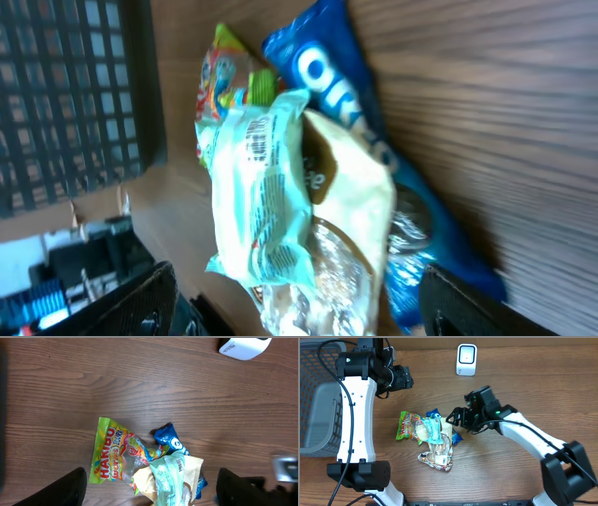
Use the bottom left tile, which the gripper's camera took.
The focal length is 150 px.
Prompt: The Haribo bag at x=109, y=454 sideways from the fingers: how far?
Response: left by 8.4cm

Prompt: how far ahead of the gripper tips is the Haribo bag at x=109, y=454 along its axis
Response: 18.4cm

